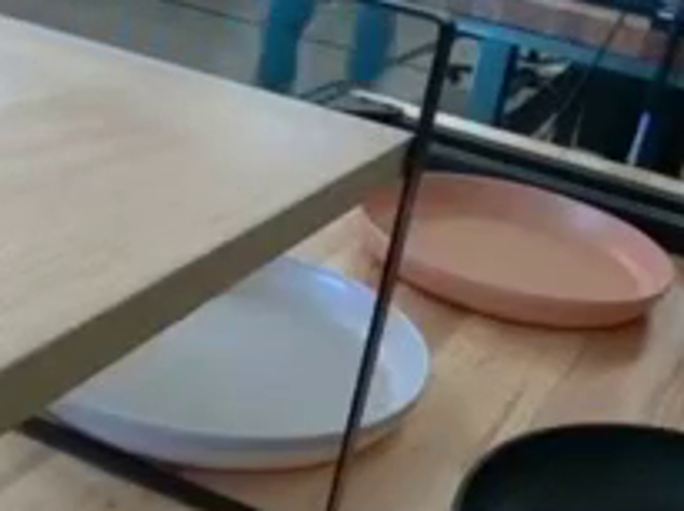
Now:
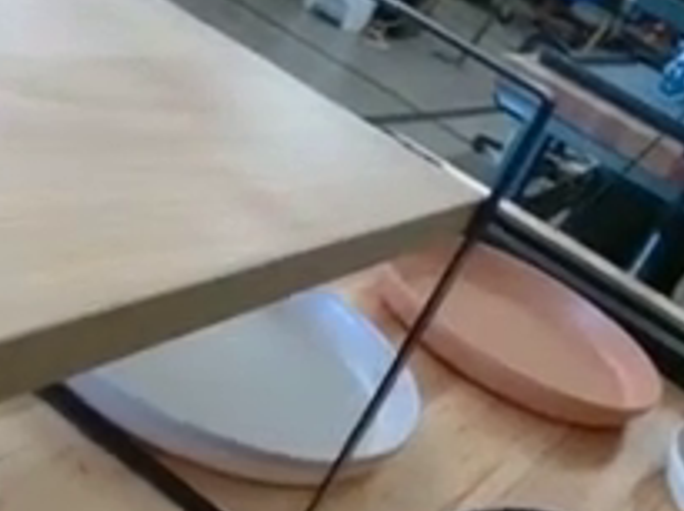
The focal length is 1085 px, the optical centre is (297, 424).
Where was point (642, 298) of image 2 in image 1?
[635, 183]
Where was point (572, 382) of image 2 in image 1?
[580, 286]
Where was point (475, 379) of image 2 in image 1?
[482, 310]
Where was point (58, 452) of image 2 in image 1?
[83, 496]
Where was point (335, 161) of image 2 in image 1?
[262, 141]
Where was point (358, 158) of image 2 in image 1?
[284, 132]
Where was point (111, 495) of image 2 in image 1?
out of view
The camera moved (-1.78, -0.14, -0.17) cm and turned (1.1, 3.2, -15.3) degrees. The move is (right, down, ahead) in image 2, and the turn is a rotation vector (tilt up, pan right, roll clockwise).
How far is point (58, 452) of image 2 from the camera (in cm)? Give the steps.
Match in image 1: (83, 496)
Lens distortion: small
Without the rotation = (83, 496) rotated by (-1.1, -3.2, 15.3) degrees = (5, 450)
Disparity in x = 5 - 58 = -53 px
Pixels from centre = 5 - 297 = -292 px
Depth = (focal length · move right - pixels from centre · move ahead) / disparity = (1085 · (-1.78) - (-292) · (-0.17)) / (-53) = (-1931.3 - 49.64) / (-53) = -1980.94 / (-53) = 37.4 cm
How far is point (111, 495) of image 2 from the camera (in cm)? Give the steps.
Match in image 1: out of view, so can't triangulate
Estimated depth ≈ 37.2 cm
